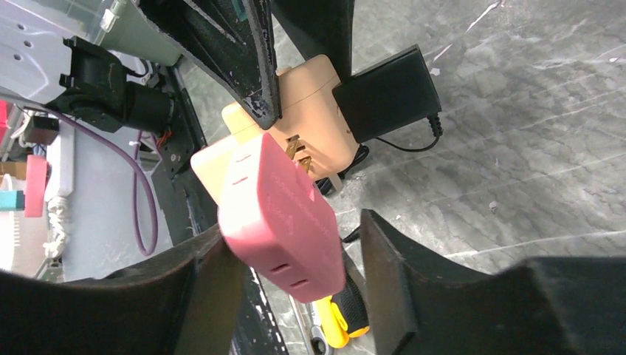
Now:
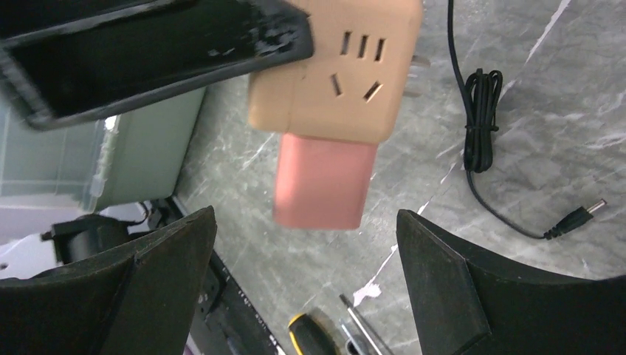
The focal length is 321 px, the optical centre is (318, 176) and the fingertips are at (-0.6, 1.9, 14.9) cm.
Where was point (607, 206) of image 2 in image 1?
[530, 117]
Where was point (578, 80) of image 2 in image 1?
[548, 9]
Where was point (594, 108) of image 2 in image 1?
[551, 35]
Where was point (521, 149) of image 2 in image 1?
[483, 61]
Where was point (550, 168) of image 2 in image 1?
[499, 81]
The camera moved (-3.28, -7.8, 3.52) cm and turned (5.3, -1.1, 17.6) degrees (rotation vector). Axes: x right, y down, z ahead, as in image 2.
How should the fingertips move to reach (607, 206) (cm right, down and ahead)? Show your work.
Same point in image 1: (530, 117)
Lens distortion: small
With the camera's turn undone = (530, 117) rotated by (-5.3, 1.1, -17.6) degrees = (511, 85)
Disparity in y = 85 - 206 = -121 px
Pixels from centre = 85 - 176 = -91 px
Depth = (focal length * move down - pixels from centre * move ahead) / disparity = (321 * (-7.8) - (-91) * 3.52) / (-121) = (-2503.8 - (-320.32)) / (-121) = -2183.48 / (-121) = 18.0 cm
Right of the camera ~ 16.4 cm
Down from the camera ~ 1.7 cm
Offset = (right, down, depth) - fingertips = (16.4, 1.7, 18.0) - (-0.6, 1.9, 14.9) = (17.0, -0.2, 3.1) cm
Between the fingers? no
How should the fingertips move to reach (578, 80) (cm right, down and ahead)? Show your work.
Same point in image 1: (548, 9)
Lens distortion: small
With the camera's turn undone = (548, 9) rotated by (-5.3, 1.1, -17.6) degrees = (490, -16)
Disparity in y = -16 - 80 = -96 px
Pixels from centre = -16 - 176 = -192 px
Depth = (focal length * move down - pixels from centre * move ahead) / disparity = (321 * (-7.8) - (-192) * 3.52) / (-96) = (-2503.8 - (-675.84)) / (-96) = -1827.96 / (-96) = 19.0 cm
Right of the camera ~ 15.6 cm
Down from the camera ~ -5.7 cm
Offset = (right, down, depth) - fingertips = (15.6, -5.7, 19.0) - (-0.6, 1.9, 14.9) = (16.2, -7.6, 4.1) cm
Between the fingers? no
